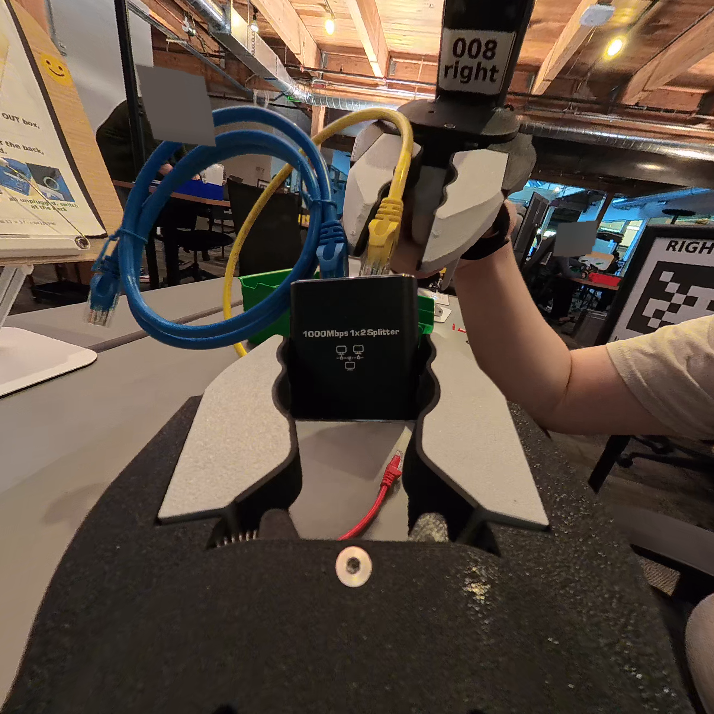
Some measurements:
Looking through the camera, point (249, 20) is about 385.1 cm away.
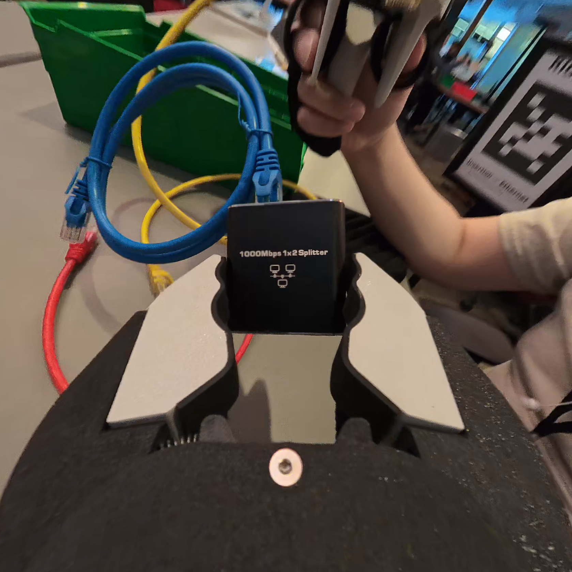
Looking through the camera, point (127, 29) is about 36.8 cm away.
